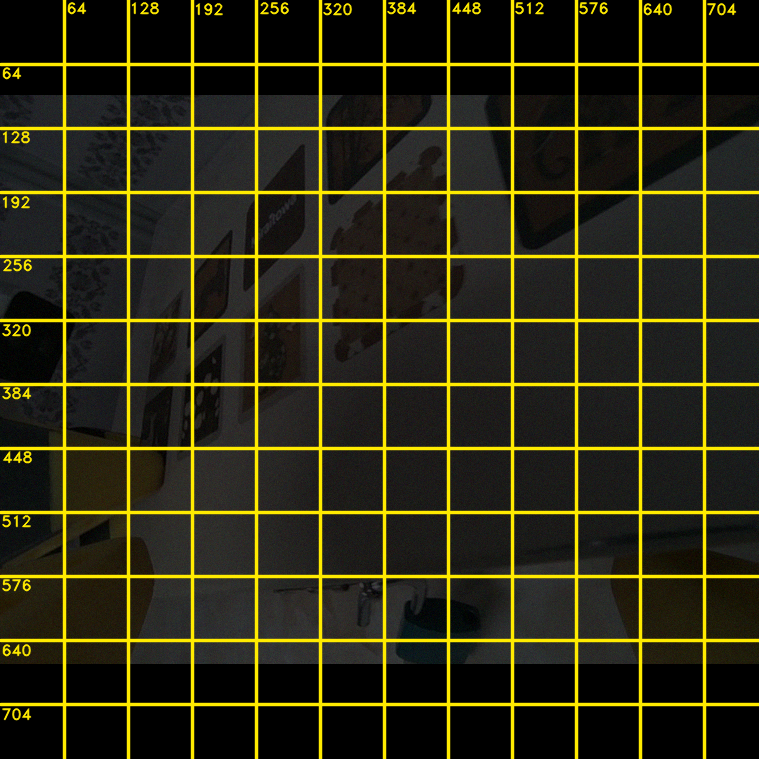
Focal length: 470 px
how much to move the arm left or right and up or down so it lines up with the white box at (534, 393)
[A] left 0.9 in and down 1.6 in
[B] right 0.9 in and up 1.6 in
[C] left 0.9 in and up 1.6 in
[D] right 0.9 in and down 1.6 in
B
